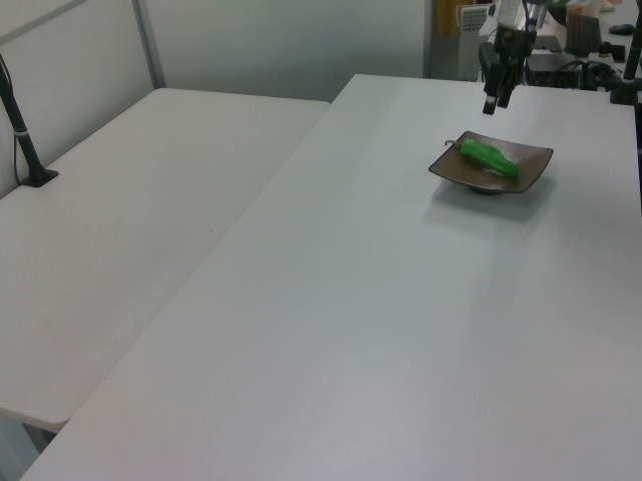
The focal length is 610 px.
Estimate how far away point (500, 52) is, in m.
1.19
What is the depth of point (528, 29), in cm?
116.3
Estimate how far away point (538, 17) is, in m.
1.14
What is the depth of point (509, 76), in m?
1.20
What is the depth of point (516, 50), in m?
1.17
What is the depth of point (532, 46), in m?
1.18
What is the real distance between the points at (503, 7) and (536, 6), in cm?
6.1
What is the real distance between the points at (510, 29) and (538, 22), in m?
0.07
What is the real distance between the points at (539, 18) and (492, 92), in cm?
15.6
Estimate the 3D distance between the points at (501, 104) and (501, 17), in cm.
19.3
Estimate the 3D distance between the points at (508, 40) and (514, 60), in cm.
5.0
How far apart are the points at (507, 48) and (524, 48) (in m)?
0.03
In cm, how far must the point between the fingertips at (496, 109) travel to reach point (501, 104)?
4.4
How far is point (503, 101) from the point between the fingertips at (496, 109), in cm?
4.4
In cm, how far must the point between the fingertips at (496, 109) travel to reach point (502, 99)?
4.6
